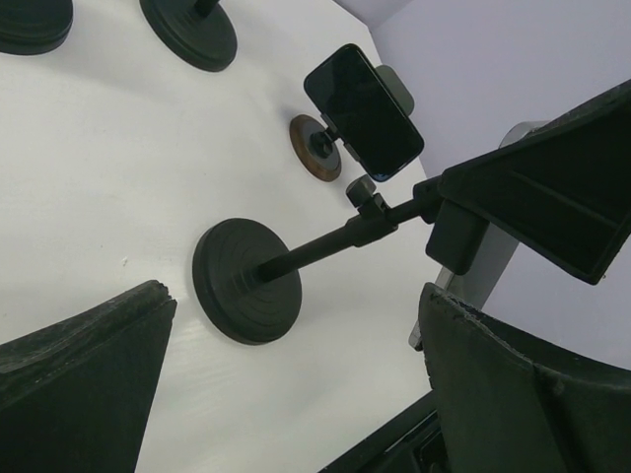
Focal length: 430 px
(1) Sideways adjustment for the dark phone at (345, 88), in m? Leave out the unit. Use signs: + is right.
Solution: 0.044
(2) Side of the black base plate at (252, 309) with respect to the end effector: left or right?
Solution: left
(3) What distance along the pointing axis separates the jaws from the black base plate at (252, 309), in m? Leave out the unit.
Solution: 0.097
